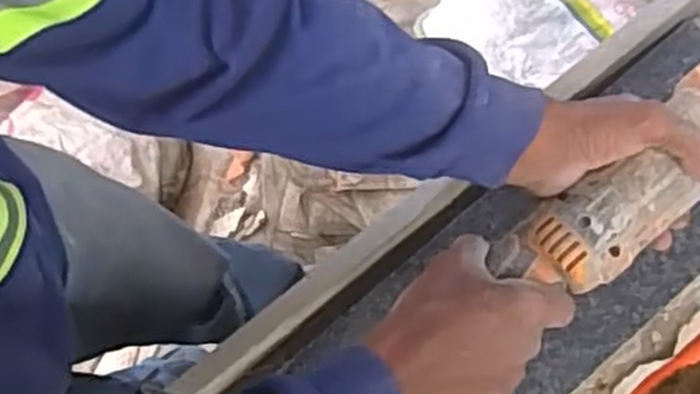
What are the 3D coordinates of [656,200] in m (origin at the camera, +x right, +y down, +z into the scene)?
(0.194, 0.002, 0.521)

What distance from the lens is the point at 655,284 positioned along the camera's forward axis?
22.85 inches

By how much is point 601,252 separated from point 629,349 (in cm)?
11.2

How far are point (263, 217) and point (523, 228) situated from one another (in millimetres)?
897

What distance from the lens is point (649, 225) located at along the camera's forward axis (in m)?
0.53

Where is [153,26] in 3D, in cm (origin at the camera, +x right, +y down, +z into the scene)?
(-8.0, -7.1, 38.0)

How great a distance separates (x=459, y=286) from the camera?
1.649 feet

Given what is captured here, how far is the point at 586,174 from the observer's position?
535 millimetres

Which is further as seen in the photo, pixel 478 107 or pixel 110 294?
pixel 110 294

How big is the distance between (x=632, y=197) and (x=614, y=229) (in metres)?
0.02

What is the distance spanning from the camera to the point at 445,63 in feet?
1.58

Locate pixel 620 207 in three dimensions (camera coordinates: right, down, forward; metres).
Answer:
(0.169, 0.006, 0.518)

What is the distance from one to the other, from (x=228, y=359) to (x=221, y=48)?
0.26 meters

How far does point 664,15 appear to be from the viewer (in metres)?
0.62

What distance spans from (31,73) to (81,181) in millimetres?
353

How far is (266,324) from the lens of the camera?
601mm

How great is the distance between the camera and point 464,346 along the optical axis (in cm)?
48.5

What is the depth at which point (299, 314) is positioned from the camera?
60.4 centimetres

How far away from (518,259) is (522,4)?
2.944 ft
